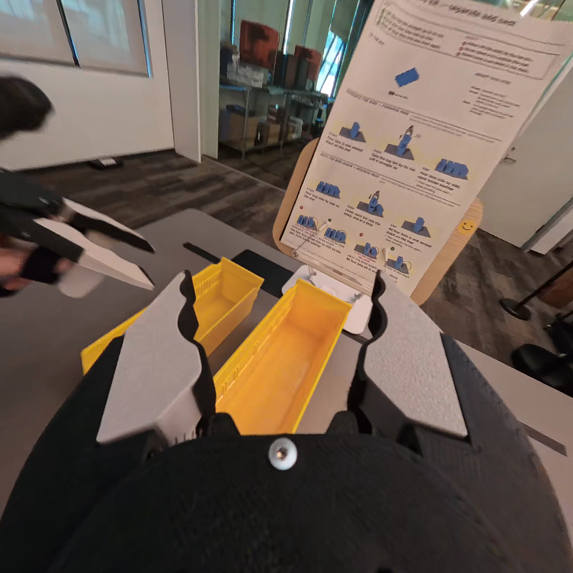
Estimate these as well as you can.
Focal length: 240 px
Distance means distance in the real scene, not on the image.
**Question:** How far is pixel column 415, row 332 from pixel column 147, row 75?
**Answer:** ~371 cm

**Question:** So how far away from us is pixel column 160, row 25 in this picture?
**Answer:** Looks like 242 cm.

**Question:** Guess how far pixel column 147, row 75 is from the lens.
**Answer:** Close to 257 cm.

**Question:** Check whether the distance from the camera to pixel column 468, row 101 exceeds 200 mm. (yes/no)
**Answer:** Yes

